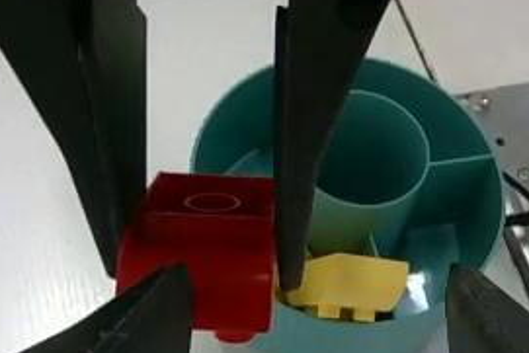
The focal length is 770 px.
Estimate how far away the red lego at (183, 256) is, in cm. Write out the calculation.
Actual span ≈ 3.2 cm
Opposite edges: (120, 253), (274, 261)
Apparent span = √((274 - 120)² + (261 - 253)²) = 154 px
Distance from the camera = focal length × actual span / apparent span = 770 × 3.2 / 154 = 16.0 cm
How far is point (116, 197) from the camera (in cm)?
15.6
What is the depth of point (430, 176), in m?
0.374
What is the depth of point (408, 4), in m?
0.549
